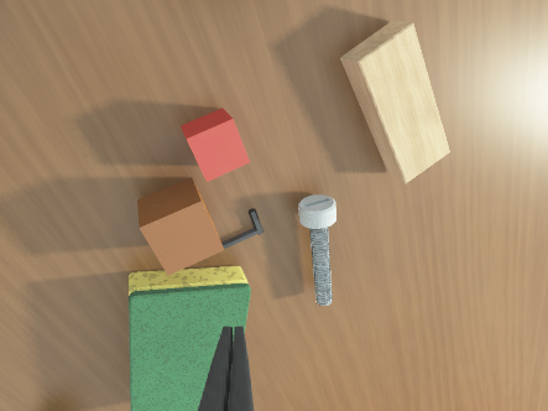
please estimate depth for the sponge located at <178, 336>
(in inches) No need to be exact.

The camera is 9 inches from the sponge located at <178, 336>.

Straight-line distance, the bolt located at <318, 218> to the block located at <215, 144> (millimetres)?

They're about 76 millimetres apart.

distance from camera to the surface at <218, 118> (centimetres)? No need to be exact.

The surface at <218, 118> sits about 19 centimetres away.

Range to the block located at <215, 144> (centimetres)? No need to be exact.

The camera is 18 centimetres from the block located at <215, 144>.

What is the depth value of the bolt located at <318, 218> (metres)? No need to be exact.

About 0.22 metres.

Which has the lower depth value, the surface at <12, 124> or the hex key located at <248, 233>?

The closer one is the surface at <12, 124>.

